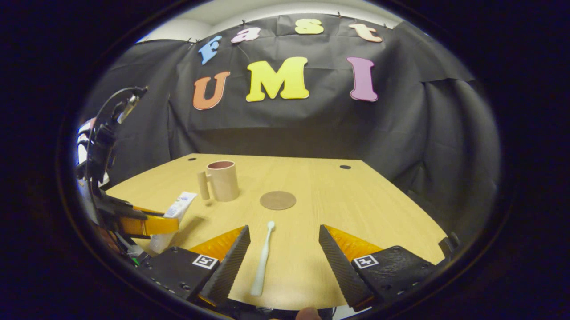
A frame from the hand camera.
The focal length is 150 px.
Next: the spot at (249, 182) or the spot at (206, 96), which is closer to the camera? The spot at (249, 182).
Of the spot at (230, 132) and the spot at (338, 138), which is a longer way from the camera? The spot at (230, 132).
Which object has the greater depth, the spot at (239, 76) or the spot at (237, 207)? The spot at (239, 76).
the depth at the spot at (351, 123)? 62.8cm.
